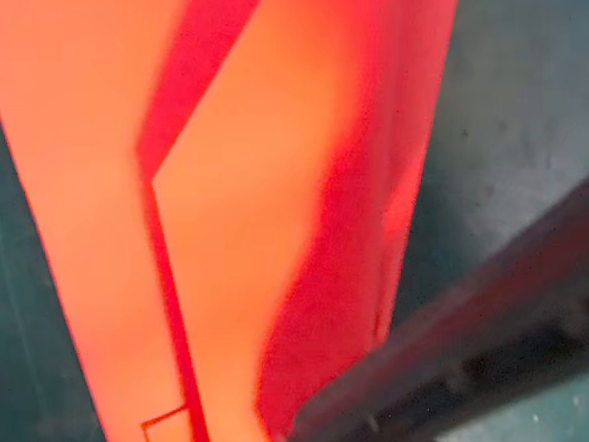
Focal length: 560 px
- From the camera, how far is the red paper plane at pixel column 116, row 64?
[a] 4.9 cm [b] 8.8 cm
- [b] 8.8 cm
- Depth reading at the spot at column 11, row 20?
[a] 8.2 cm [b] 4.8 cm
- [a] 8.2 cm
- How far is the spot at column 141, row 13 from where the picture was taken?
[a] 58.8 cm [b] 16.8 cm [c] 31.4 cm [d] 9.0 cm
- [d] 9.0 cm
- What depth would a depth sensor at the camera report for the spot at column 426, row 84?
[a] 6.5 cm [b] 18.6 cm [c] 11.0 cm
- [c] 11.0 cm
